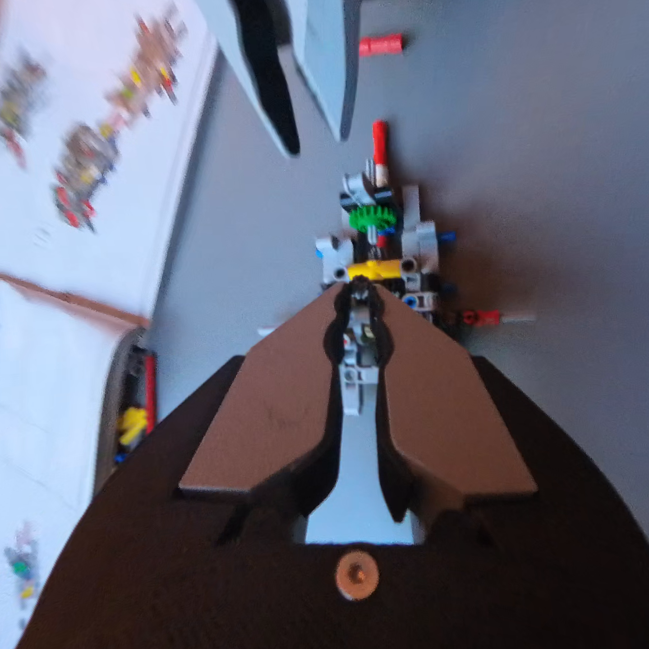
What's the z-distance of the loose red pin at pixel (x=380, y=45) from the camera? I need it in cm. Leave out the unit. 18.7
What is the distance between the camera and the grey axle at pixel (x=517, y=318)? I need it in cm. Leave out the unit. 15.3
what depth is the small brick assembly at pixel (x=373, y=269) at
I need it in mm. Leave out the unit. 163
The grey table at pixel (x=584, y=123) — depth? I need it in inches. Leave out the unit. 6.1
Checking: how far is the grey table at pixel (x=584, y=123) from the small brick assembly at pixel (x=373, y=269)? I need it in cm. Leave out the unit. 11.9
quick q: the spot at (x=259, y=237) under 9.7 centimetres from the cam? no
